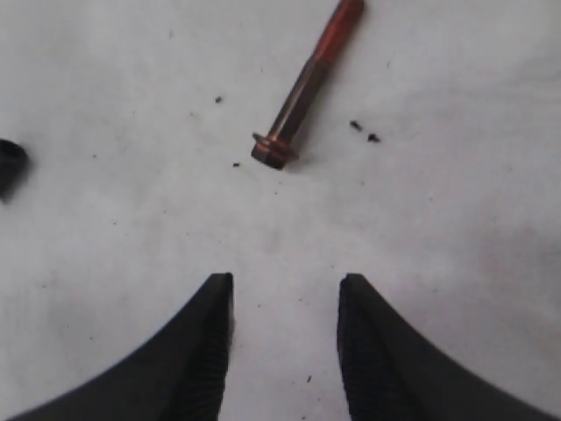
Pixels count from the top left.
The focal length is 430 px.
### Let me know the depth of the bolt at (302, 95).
162 mm

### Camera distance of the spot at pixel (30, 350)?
228 mm

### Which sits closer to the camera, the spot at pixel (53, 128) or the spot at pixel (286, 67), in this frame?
The spot at pixel (286, 67)

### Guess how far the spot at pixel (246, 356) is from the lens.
182 mm

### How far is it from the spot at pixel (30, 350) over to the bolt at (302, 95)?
197 mm

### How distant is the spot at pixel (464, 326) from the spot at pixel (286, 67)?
117 mm

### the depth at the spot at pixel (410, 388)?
72 mm

